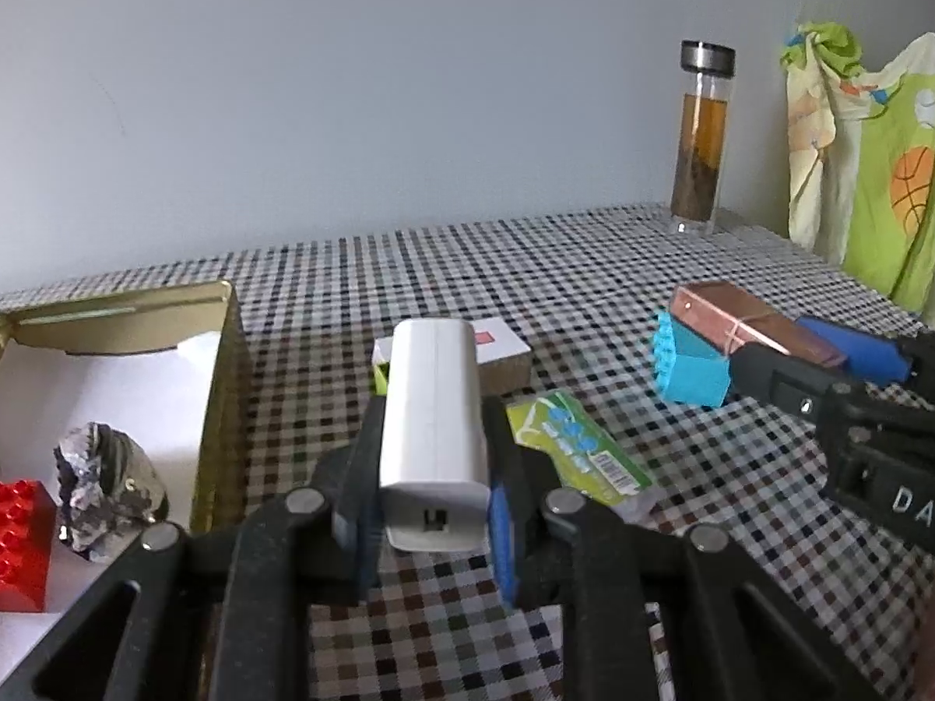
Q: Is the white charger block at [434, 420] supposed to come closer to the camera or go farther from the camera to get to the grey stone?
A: farther
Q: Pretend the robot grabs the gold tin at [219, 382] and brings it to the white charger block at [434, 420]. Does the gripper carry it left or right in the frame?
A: right
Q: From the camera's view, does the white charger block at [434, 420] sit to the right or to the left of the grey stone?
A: right
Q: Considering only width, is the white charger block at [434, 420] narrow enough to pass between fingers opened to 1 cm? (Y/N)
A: N
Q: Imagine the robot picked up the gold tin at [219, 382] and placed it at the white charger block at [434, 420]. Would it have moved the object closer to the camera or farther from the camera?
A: closer
